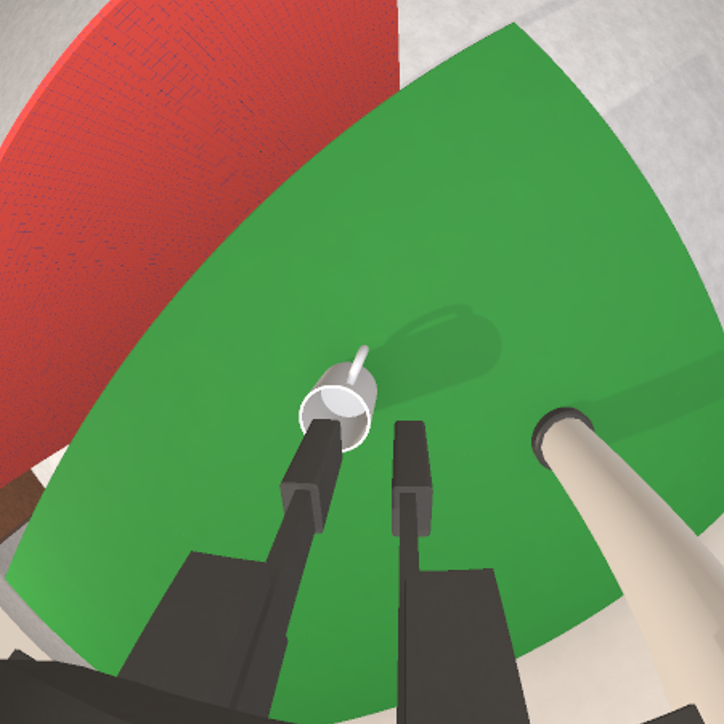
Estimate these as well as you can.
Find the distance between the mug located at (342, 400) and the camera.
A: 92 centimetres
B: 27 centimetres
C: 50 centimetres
C
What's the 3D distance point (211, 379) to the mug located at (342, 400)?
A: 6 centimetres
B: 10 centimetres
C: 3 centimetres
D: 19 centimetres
D
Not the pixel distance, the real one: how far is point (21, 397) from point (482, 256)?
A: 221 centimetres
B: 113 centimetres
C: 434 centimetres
B
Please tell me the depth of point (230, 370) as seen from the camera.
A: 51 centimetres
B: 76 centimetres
A
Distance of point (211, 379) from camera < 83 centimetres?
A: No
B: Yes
B
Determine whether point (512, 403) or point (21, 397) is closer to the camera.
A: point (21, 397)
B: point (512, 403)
B
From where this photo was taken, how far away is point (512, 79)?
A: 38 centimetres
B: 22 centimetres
A
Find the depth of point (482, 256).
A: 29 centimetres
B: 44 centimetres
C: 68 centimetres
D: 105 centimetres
B
